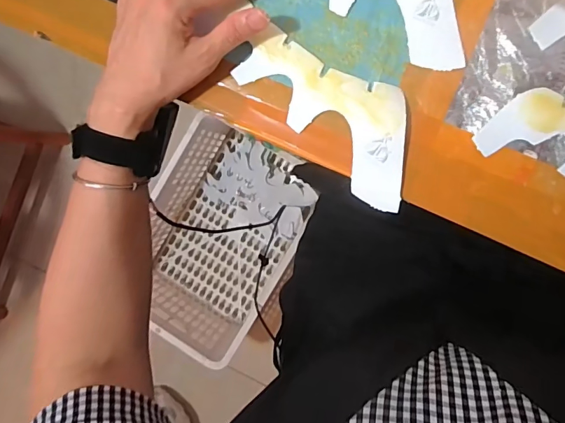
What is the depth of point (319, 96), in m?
0.32
